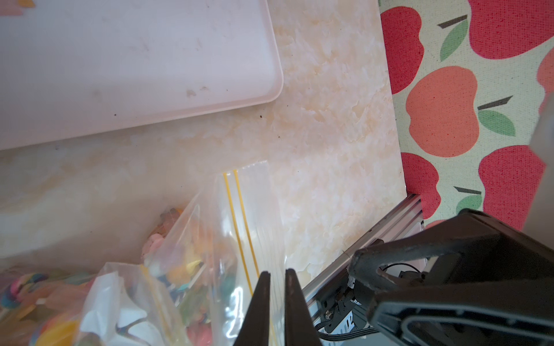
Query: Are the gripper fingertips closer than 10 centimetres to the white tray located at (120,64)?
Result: nope
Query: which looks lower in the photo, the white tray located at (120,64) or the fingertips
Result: the fingertips
